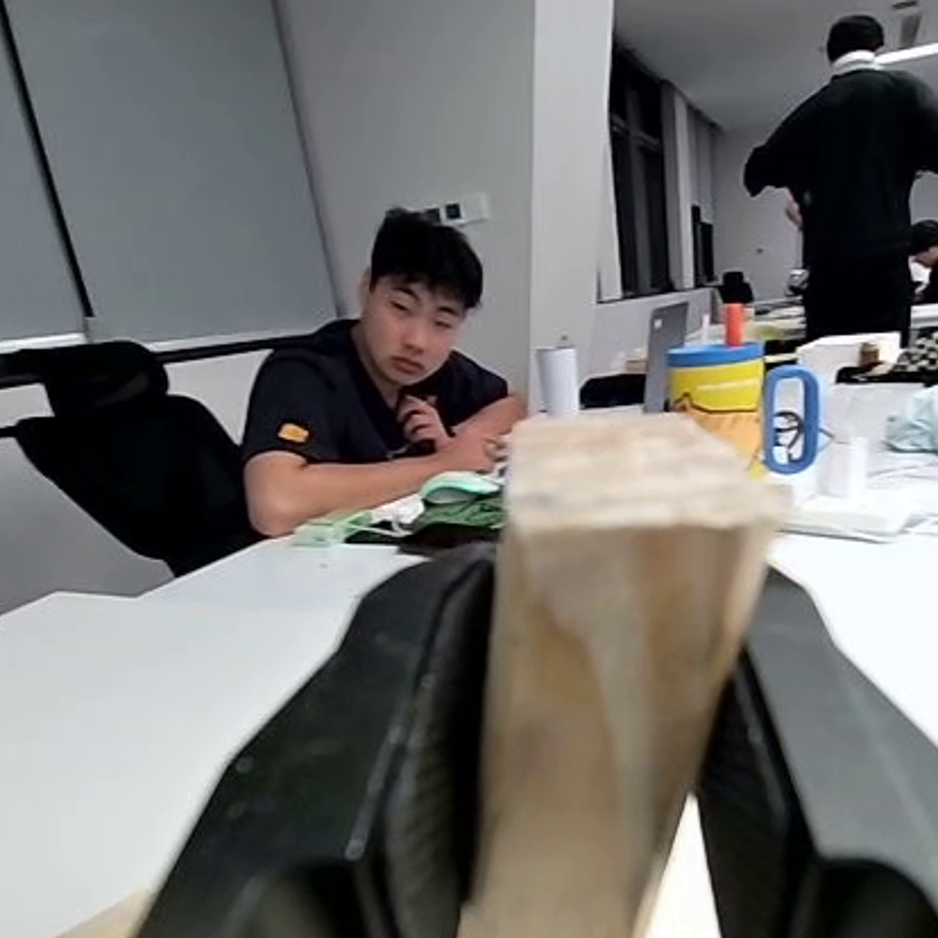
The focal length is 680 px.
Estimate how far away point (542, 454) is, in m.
0.075
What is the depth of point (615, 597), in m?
0.064
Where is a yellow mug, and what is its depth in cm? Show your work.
Location: (721, 388)
Edge pixels: (671, 408), (819, 408)
Apparent span = 819 - 671 = 148 px
Physical span ≈ 13.4 cm
Depth = focal length · physical span / apparent span = 680 · 13.4 / 148 = 61.6 cm
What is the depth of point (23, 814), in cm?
39.1
